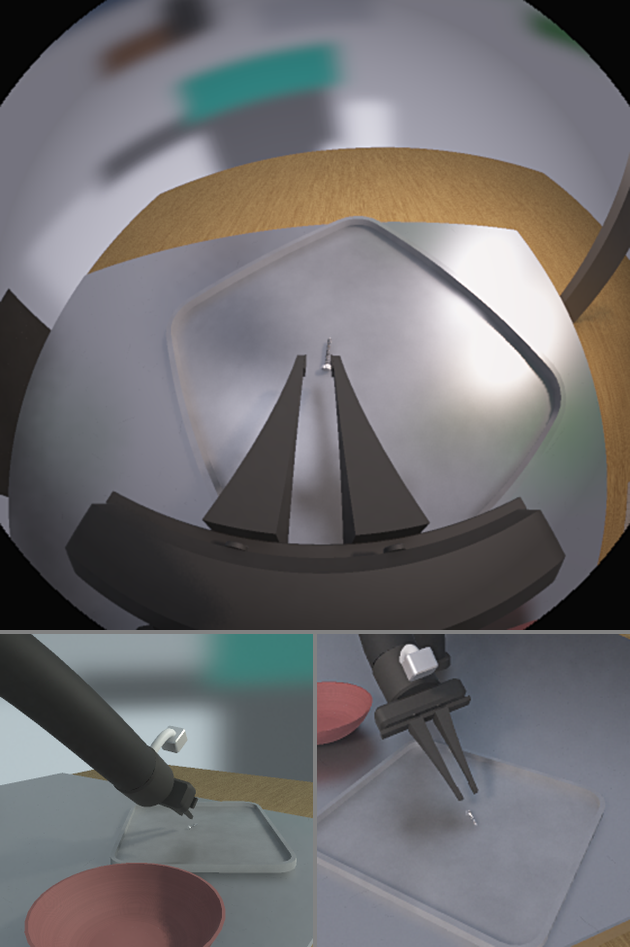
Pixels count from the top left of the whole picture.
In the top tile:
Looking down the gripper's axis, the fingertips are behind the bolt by 0.022 m.
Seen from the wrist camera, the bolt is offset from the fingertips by 0.007 m right.
